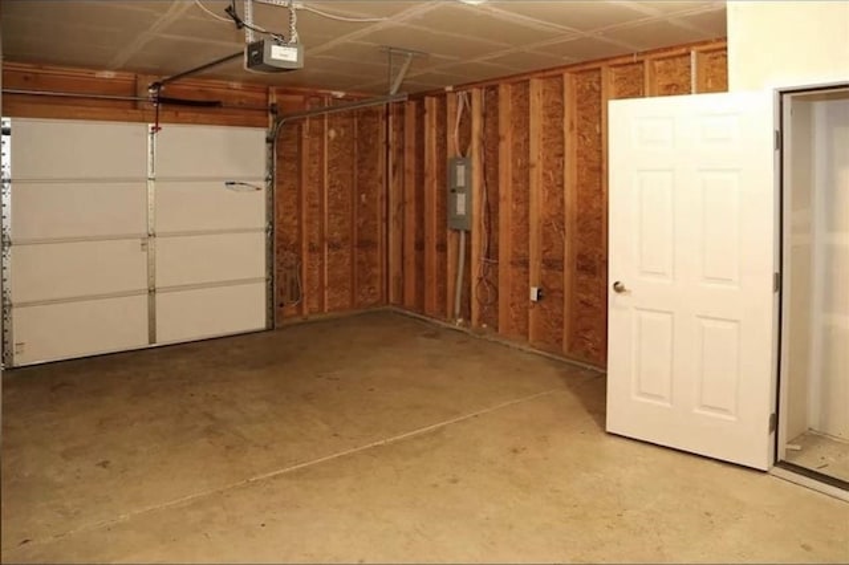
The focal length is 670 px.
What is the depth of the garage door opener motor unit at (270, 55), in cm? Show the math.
Edges: (244, 54), (303, 54)
Actual size ≈ 30.3 cm
Apparent size = 303 − 244 = 59 px
Depth = focal length × actual size ÷ apparent size = 670 × 30.3 ÷ 59 = 344.1 cm
